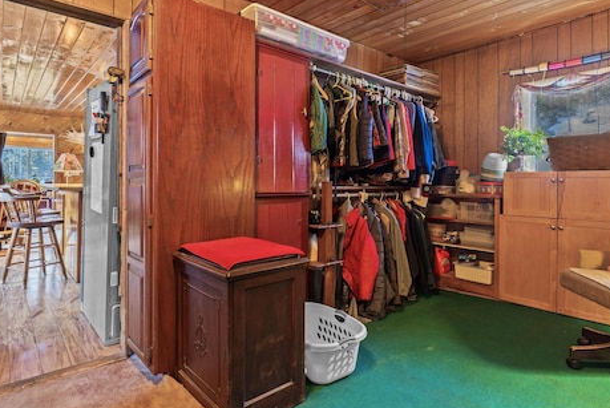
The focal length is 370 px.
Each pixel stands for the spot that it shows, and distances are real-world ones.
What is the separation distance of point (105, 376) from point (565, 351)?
8.97 feet

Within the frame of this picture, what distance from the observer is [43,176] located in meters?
8.18

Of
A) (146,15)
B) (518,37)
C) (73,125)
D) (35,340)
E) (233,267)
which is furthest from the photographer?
(73,125)

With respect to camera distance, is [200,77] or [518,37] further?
[518,37]

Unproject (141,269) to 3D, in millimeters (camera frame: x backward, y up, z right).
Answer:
(-2052, -349, -880)

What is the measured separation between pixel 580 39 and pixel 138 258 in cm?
389

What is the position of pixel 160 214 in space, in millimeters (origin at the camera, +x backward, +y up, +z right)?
(-1920, -51, -734)

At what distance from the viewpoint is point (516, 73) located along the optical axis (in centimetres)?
345

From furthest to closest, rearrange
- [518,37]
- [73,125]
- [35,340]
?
[73,125], [518,37], [35,340]

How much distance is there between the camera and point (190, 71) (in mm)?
1984

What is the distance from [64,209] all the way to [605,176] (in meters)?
5.38

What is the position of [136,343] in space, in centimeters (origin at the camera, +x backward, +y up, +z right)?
(-218, -79, -96)

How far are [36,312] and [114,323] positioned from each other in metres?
1.15

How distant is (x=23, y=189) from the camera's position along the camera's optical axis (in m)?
4.90

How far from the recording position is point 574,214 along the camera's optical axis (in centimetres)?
285

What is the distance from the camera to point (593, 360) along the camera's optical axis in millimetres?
2106

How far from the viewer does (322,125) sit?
2.61 meters

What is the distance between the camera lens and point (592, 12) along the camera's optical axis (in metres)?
2.96

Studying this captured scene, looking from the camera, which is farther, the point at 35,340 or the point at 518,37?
the point at 518,37

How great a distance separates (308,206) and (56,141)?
24.1 feet

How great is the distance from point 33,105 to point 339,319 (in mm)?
7224

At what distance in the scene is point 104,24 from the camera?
2.22 meters

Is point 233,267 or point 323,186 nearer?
point 233,267
